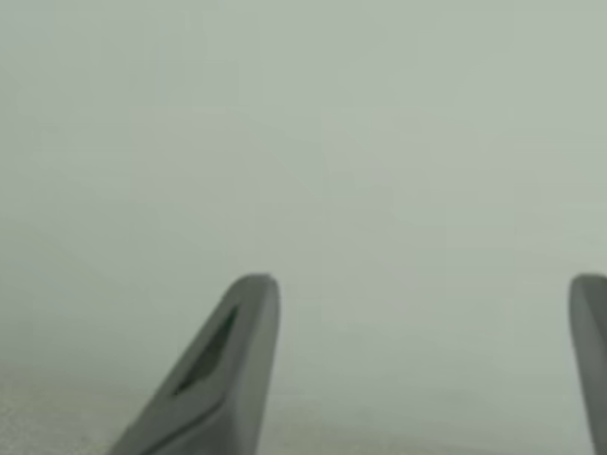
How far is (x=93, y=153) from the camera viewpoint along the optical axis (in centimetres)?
58.7

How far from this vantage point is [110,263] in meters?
0.610

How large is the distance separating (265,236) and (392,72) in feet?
0.521

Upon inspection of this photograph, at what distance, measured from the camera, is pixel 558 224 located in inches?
20.74

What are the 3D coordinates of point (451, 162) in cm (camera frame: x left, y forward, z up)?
(-10.9, 53.2, 4.8)

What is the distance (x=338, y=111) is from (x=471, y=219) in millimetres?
126

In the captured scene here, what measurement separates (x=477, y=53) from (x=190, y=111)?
214mm

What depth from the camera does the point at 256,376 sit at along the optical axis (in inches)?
3.79

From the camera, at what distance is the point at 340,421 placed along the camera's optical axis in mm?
608

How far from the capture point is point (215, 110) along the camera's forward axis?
1.829ft

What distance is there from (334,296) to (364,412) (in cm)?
10.5

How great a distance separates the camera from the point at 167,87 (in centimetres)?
56.0

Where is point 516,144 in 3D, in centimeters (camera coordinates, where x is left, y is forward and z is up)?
(-15.4, 51.8, 6.1)

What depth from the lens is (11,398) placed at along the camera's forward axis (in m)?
0.421

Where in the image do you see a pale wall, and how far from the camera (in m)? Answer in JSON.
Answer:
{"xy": [418, 23], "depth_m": 0.510}
